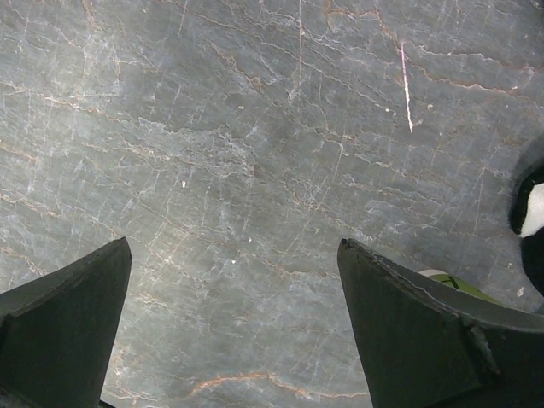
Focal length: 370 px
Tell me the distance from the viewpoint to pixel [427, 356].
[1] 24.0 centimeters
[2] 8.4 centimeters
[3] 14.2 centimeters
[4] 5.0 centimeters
[2]
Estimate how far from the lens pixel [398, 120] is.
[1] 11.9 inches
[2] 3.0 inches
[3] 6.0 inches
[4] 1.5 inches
[1]
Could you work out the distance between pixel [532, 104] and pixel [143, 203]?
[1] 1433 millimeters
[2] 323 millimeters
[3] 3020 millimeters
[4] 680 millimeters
[2]
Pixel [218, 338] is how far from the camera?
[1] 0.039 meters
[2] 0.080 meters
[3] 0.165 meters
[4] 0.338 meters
[4]
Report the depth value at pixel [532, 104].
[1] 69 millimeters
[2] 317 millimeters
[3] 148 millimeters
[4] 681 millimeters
[2]
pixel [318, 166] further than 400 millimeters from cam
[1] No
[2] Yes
[1]
